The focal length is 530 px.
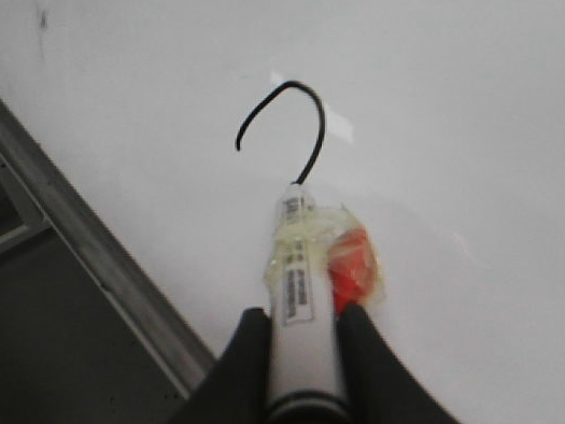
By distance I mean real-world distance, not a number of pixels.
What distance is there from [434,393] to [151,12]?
0.671ft

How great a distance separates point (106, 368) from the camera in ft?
3.75

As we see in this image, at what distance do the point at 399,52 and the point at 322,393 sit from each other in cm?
13.4

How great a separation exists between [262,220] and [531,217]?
0.10 meters

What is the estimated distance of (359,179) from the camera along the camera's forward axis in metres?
0.19

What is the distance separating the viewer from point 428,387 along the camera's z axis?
176mm

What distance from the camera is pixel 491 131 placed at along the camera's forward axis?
0.17 metres

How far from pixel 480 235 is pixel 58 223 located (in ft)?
0.68

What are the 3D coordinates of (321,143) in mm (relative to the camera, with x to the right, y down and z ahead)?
(15, -26, 200)

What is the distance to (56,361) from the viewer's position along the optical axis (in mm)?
1149

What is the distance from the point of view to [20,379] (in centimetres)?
112.1

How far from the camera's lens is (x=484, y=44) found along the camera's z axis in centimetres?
16.7

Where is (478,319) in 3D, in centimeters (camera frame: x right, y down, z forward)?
(6.3, 3.4, 16.7)

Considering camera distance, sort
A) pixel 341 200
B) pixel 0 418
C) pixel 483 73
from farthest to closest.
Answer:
pixel 0 418, pixel 341 200, pixel 483 73

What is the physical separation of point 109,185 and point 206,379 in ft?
0.64

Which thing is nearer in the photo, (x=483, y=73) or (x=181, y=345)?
(x=483, y=73)

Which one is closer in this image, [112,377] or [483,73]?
[483,73]

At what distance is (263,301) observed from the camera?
21.4 centimetres

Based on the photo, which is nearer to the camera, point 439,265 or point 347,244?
point 347,244

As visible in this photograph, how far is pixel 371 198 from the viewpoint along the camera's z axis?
0.618ft

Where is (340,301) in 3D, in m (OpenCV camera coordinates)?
(0.014, 0.021, 0.125)

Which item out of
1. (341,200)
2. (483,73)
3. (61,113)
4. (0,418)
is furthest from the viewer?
(0,418)
